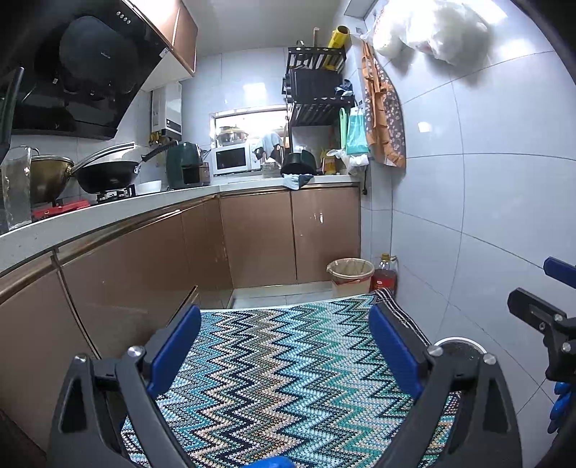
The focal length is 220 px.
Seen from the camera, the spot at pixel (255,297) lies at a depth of 153.2 cm.
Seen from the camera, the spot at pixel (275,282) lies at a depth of 152.8 cm.
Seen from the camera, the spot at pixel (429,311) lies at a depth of 89.1 cm.
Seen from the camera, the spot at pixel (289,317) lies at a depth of 52.6 cm.
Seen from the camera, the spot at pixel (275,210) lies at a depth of 138.3 cm.
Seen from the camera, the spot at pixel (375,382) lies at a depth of 30.7 cm.
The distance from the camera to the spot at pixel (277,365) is 38.0 cm.
